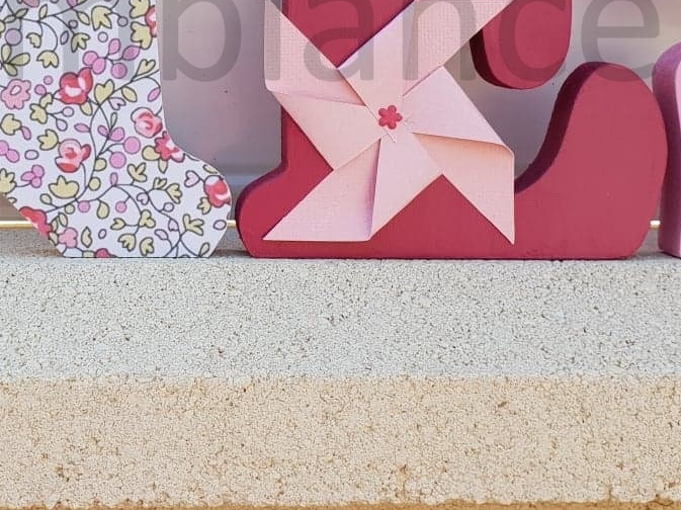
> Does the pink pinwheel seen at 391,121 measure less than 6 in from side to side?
yes
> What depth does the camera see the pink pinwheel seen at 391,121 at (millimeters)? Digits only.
556
